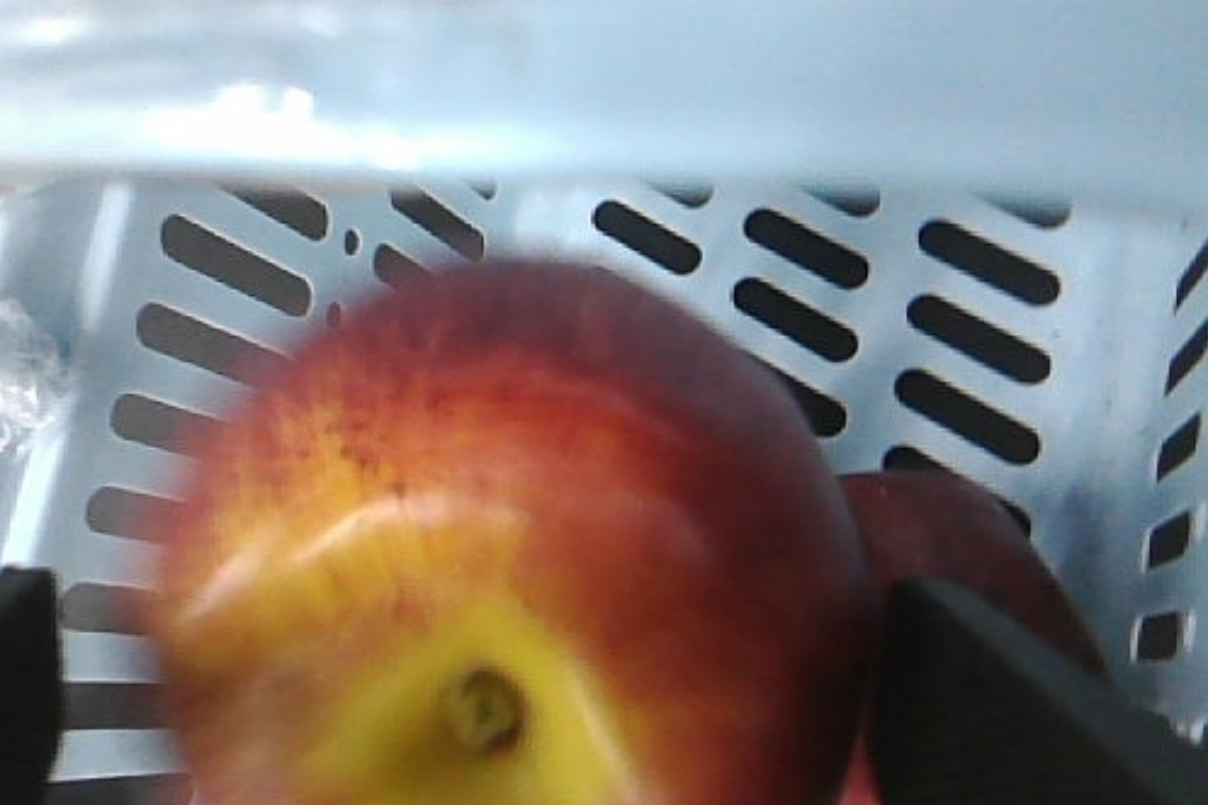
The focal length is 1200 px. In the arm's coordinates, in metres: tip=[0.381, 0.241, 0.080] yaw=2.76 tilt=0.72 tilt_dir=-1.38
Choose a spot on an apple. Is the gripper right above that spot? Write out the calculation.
Apple: at (514, 616)
Spot straight below the gripper: (487, 658)
Error right in the image: about 0.012 m
Error up in the image: about 0.004 m
Image right, in the arm's axes = (cos(yaw), sin(yaw)) = (cos(2.76), sin(2.76)) = (-0.928, 0.372)
Image up, in the arm's axes = (-sin(yaw), cos(yaw)) = (-0.372, -0.928)
Move = error right * image right + error up * image up = 0.012 * (-0.928, 0.372) + 0.004 * (-0.372, -0.928) = (-0.013, 0.001) m
Goal = tip + move = (0.381, 0.241) + (-0.013, 0.001) = (0.368, 0.242) m
Distance to move = sqrt((-0.013)^2 + 0.001^2) = 0.013 m
Lined up (within 0.02 m)? 0.013 < 0.02, so yes
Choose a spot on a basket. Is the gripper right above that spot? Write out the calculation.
Basket: at (1039, 344)
Spot straight below the gripper: (487, 658)
Error right in the image: about 0.055 m
Error up in the image: about 0.067 m
Image right, in the arm's axes = (cos(yaw), sin(yaw)) = (cos(2.76), sin(2.76)) = (-0.928, 0.372)
Image up, in the arm's axes = (-sin(yaw), cos(yaw)) = (-0.372, -0.928)
Move = error right * image right + error up * image up = 0.055 * (-0.928, 0.372) + 0.067 * (-0.372, -0.928) = (-0.076, -0.042) m
Goal = tip + move = (0.381, 0.241) + (-0.076, -0.042) = (0.305, 0.199) m
Distance to move = sqrt((-0.076)^2 + (-0.042)^2) = 0.087 m
Lined up (within 0.02 m)? 0.087 >= 0.02, so no
